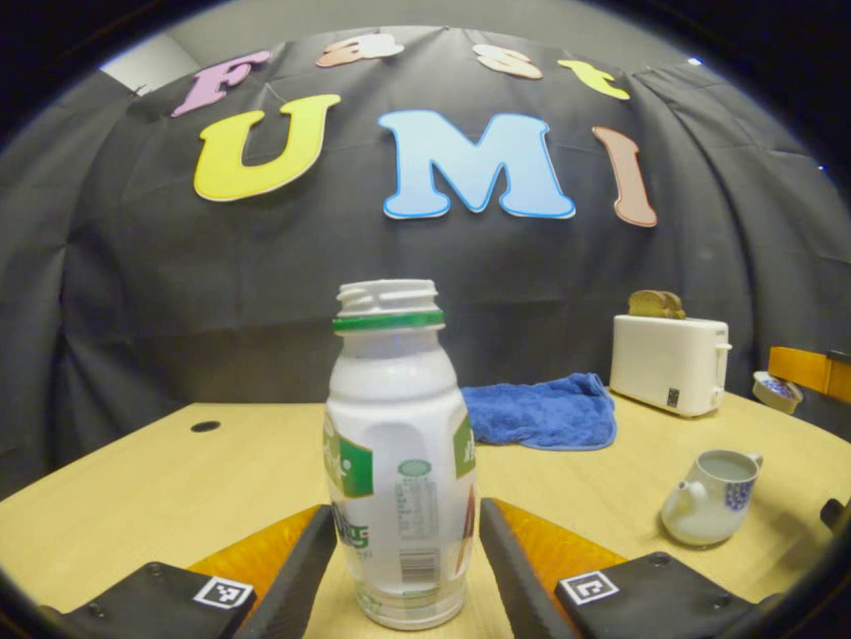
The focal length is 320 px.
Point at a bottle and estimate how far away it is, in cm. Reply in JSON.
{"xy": [400, 440], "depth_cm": 10.0}
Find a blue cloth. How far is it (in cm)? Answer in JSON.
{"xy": [553, 414], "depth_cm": 41.3}
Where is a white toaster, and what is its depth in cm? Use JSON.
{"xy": [670, 351], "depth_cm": 39.7}
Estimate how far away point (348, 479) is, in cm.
10.6
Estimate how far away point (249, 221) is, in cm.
53.9
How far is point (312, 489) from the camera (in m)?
0.311
